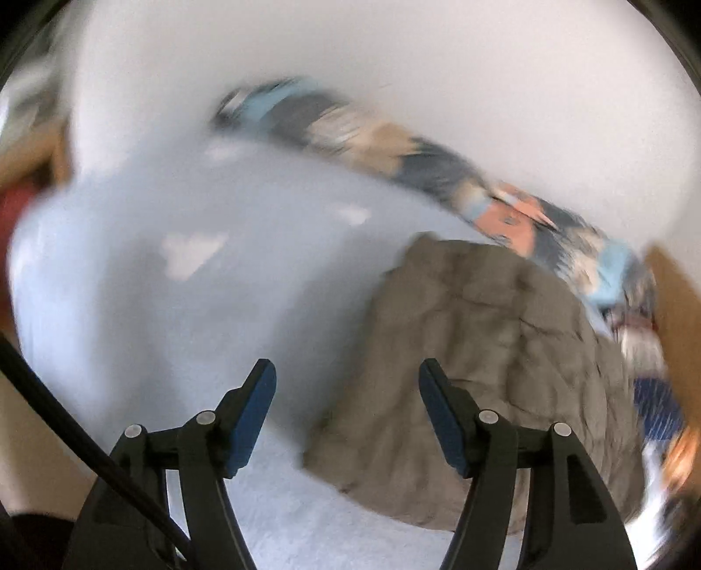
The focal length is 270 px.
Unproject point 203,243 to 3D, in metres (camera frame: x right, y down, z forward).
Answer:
(-0.198, -0.069, 0.327)

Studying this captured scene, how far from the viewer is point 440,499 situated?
0.133m

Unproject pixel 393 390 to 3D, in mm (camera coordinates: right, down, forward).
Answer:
(31, 66, 175)

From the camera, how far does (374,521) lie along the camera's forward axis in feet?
0.547

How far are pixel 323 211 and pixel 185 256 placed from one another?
0.843 feet

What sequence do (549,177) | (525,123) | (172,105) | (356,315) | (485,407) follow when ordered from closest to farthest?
1. (485,407)
2. (356,315)
3. (172,105)
4. (525,123)
5. (549,177)

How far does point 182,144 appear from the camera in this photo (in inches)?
21.21

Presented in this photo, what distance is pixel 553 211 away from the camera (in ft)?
2.256

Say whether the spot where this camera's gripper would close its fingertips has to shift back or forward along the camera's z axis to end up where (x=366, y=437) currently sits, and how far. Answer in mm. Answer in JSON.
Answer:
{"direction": "forward", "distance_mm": 21}

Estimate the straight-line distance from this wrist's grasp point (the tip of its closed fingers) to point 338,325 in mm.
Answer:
174

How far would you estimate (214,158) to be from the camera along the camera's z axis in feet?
1.685

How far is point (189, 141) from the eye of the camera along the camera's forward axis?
1.852 ft

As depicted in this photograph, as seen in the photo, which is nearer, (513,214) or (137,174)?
(137,174)

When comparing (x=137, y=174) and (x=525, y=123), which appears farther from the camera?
(x=525, y=123)

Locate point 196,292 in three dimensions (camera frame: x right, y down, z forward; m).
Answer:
(-0.172, -0.001, 0.273)

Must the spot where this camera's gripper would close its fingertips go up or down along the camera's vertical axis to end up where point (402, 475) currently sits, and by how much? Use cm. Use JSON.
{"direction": "down", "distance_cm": 8.0}

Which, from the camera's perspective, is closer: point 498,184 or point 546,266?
point 546,266

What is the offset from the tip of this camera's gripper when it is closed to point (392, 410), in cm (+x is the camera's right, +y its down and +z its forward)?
(2.9, 4.2, 3.4)

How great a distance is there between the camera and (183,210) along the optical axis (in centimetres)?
36.0

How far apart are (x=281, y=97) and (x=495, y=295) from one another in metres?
0.825

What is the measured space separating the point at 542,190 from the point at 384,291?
114.5 cm

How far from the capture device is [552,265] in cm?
60.6

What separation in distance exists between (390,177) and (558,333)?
2.002ft

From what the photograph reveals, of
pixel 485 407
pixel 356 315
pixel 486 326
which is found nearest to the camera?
pixel 485 407

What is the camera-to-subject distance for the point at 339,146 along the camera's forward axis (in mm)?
673

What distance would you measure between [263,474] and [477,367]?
196mm

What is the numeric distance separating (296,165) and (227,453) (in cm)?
65.0
